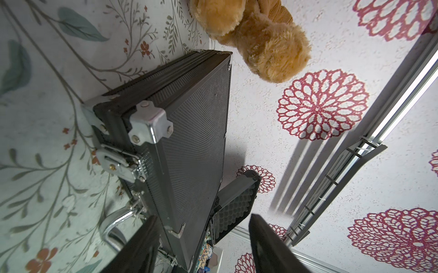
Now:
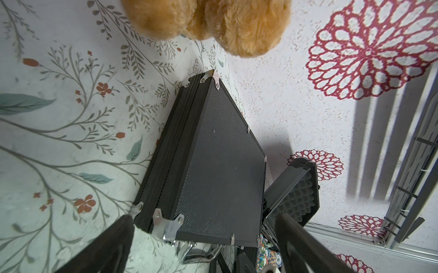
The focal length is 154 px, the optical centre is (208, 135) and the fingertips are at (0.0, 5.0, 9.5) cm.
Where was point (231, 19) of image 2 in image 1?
[270, 48]
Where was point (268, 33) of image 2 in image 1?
[289, 71]
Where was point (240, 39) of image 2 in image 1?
[269, 65]
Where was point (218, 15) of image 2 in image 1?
[259, 39]
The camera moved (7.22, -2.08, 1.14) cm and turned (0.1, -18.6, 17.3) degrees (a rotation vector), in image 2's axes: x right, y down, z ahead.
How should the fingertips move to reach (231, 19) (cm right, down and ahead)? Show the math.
In image 1: (270, 48)
Lens distortion: small
Without the rotation = (270, 48) rotated by (-0.1, 18.6, -17.3) degrees = (301, 7)
Shift in x = 301 - 231 = 70 px
Pixels from centre = 301 - 208 = 93 px
Depth = (focal length * move right - pixels from centre * move ahead) / shift = (154 * 7.22 - 93 * 1.14) / 70 = (1111.88 - 106.02) / 70 = 1005.86 / 70 = 14.4 cm
Right of the camera ≈ 2.2 cm
Down from the camera ≈ -10.3 cm
From the fingertips = (right, down, depth) - fingertips = (2.2, -10.3, 14.4) - (0.0, 5.0, 9.5) = (2.2, -15.3, 4.9) cm
Would the fingertips close on that exact spot? no
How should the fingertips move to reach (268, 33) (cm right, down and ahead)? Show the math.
In image 1: (289, 71)
Lens distortion: small
Without the rotation = (289, 71) rotated by (-0.1, 18.6, -17.3) degrees = (336, 21)
Shift in x = 336 - 268 = 68 px
Pixels from centre = 336 - 208 = 128 px
Depth = (focal length * move right - pixels from centre * move ahead) / shift = (154 * 7.22 - 128 * 1.14) / 68 = (1111.88 - 145.92) / 68 = 965.96 / 68 = 14.2 cm
Right of the camera ≈ 5.6 cm
Down from the camera ≈ -8.9 cm
From the fingertips = (right, down, depth) - fingertips = (5.6, -8.9, 14.2) - (0.0, 5.0, 9.5) = (5.6, -13.9, 4.7) cm
Would the fingertips close on that exact spot? no
